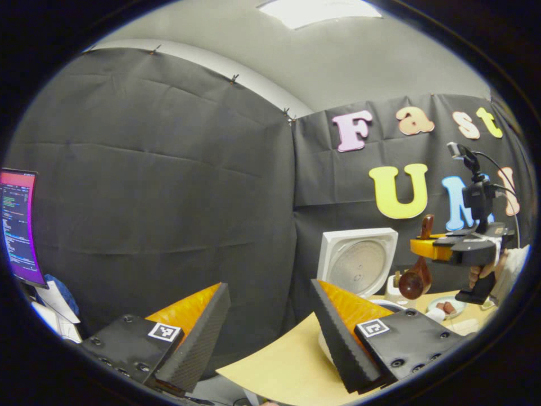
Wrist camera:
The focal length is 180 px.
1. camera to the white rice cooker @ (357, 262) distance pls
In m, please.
Estimated at 0.455 m.
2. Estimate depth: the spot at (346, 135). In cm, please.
Close to 109.7 cm.
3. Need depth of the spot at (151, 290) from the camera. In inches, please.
The camera is 19.7 in from the spot at (151, 290).
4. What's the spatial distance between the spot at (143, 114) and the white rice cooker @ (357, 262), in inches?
Somewhere around 37.7 in.
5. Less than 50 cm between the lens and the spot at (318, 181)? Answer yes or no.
No
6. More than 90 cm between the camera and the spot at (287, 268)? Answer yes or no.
Yes
